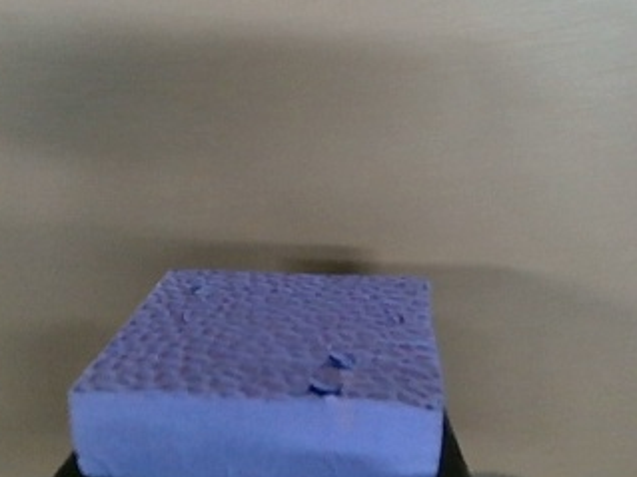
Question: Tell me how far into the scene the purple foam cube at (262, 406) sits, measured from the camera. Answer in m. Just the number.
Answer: 0.114

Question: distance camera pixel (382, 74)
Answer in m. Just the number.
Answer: 0.194

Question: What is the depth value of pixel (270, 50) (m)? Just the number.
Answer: 0.196

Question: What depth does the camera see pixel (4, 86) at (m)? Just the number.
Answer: 0.206

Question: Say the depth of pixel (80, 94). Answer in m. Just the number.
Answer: 0.204

